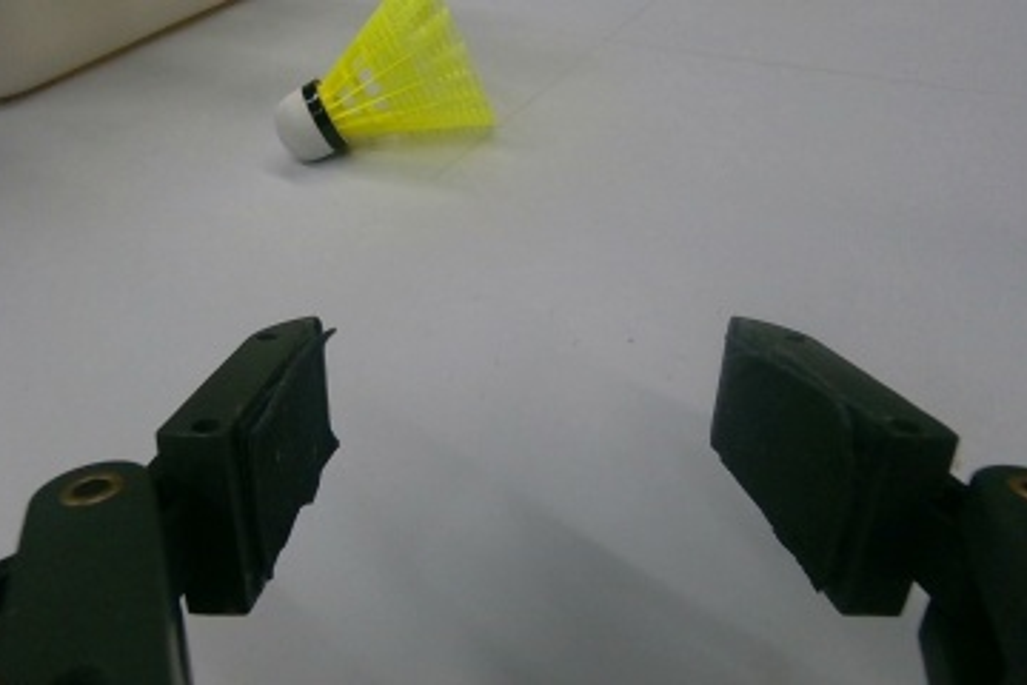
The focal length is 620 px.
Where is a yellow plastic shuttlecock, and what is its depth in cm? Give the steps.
Location: (400, 87)
Endpoints: (292, 91), (469, 57)
Apparent size = √((469 - 292)² + (91 - 57)²) = 180 px
Physical size ≈ 6.7 cm
Distance from the camera = focal length × physical size / apparent size = 620 × 6.7 / 180 = 23.1 cm
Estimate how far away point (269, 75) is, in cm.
31.8
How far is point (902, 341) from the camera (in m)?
0.153
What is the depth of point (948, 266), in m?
0.168
